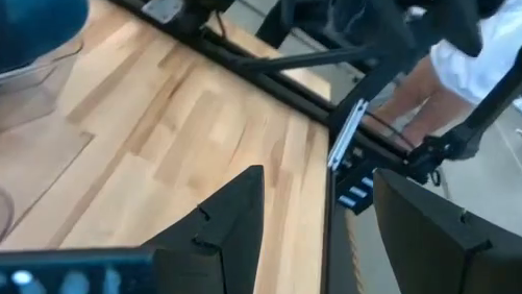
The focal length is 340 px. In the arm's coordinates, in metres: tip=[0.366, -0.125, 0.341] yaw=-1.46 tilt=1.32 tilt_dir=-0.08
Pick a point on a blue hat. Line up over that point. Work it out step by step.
Blue hat: at (14, 9)
Where the gripper would land: below the picture
Gap right in the picture ≈ -0.223 m
Gap up in the picture ≈ 0.276 m
Picture right, in the arm's axes = (cos(yaw), sin(yaw)) = (cos(-1.46), sin(-1.46)) = (0.111, -0.994)
Picture up, in the arm's axes = (-sin(yaw), cos(yaw)) = (0.994, 0.111)
Move = gap right · picture right + gap up · picture up = -0.223 · (0.111, -0.994) + 0.276 · (0.994, 0.111) = (0.250, 0.252) m
Goal = tip + move = (0.366, -0.125) + (0.250, 0.252) = (0.616, 0.127) m
Length of the move = √(0.250² + 0.252²) = 0.355 m
Lined up before the move (within 0.02 m)? 0.355 ≥ 0.02, so no
